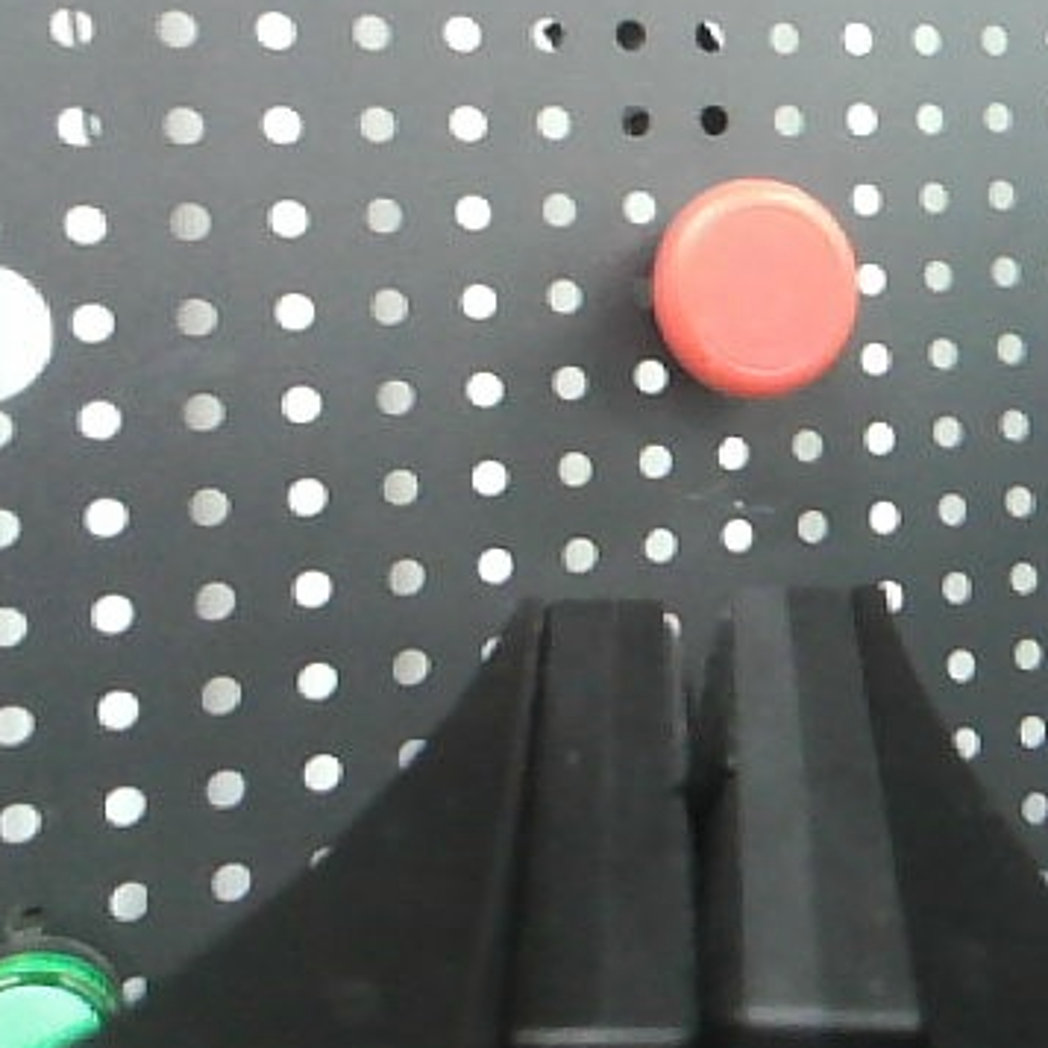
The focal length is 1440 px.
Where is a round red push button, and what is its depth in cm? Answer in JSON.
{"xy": [758, 286], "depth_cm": 25.1}
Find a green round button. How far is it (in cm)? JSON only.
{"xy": [19, 1023], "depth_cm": 21.9}
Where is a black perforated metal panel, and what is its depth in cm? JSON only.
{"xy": [318, 568], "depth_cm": 24.8}
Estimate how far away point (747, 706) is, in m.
0.094
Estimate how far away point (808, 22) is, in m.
0.278
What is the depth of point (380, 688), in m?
0.252
